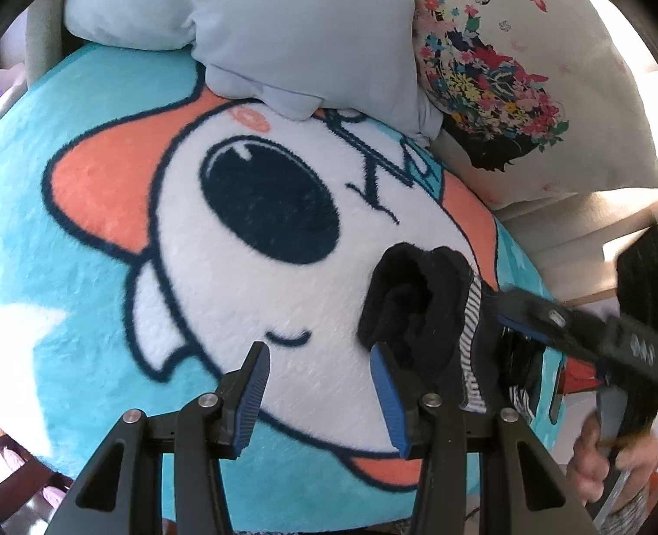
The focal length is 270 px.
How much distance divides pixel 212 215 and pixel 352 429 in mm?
162

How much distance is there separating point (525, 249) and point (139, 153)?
0.610 meters

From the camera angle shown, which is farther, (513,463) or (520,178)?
(520,178)

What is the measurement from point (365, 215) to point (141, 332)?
6.93 inches

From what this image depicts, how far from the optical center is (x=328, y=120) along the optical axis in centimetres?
22.1

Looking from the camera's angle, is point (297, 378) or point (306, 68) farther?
point (306, 68)

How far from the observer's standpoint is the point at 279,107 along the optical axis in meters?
0.193

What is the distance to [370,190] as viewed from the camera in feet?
0.722

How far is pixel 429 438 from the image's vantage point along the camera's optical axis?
0.059 m

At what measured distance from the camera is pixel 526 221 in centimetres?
38.0

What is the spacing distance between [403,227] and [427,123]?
0.453 feet

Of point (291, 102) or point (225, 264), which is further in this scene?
point (291, 102)

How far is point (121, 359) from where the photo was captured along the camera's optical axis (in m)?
0.098

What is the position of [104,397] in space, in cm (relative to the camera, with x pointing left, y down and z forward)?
(11.3, 6.4, 8.7)

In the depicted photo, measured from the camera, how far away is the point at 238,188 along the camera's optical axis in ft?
0.523

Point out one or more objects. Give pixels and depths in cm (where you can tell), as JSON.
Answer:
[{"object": "cartoon blanket", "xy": [106, 326], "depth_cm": 9.8}, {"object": "bundled black pants", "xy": [427, 317]}]

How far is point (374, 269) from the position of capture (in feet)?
0.652

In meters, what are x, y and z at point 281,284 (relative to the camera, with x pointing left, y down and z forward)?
(0.028, 0.010, 0.157)
